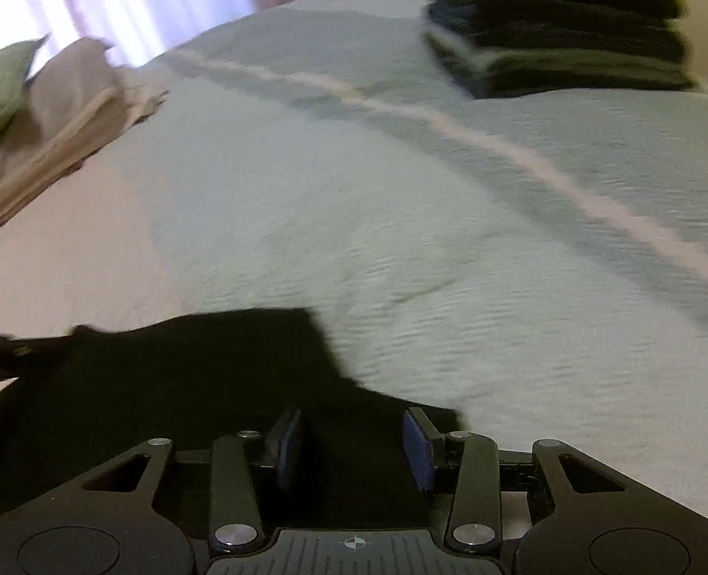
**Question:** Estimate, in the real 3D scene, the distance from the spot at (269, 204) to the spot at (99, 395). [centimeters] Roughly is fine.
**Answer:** It comes to 17 cm.

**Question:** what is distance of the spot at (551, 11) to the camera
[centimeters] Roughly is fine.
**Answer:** Depth: 29 cm.

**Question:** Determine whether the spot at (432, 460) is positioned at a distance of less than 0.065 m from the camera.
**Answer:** No.

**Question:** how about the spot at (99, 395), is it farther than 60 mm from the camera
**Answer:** Yes.

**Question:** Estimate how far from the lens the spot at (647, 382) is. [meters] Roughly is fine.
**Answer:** Looks like 0.13 m.

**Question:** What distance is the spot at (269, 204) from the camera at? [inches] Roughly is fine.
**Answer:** 11 in from the camera.

